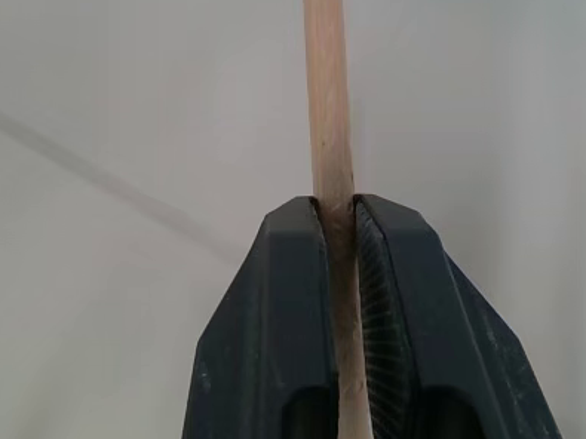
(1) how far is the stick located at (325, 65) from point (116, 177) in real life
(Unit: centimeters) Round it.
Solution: Roughly 12 centimeters in a straight line.
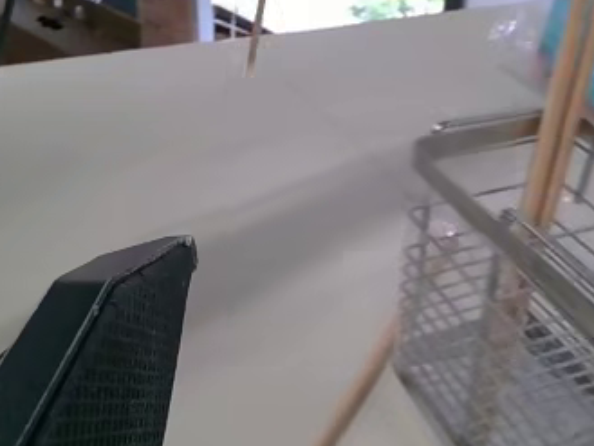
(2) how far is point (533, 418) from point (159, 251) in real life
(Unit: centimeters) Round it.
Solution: Roughly 23 centimeters in a straight line.
